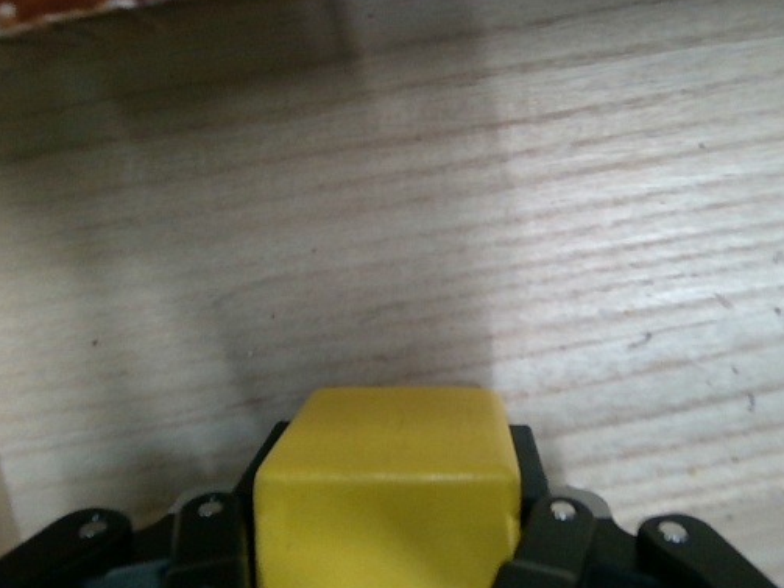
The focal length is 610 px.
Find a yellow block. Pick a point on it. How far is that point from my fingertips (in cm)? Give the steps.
Where the fingertips would meet: at (406, 457), depth ≈ 16.4 cm
Yellow block: at (385, 496), depth ≈ 10.8 cm
Ahead = object depth − fingertip depth = 10.8 − 16.4 = -5.6 cm
Right of the fingertips ≈ 0.0 cm
Down from the fingertips ≈ -1.3 cm
Straight-line distance = √(ahead² + right² + down²) = √((-5.6)² + 0.0² + (-1.3)²) = 5.7 cm
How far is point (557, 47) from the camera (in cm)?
16.1
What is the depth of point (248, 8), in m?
0.161
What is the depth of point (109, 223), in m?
0.167
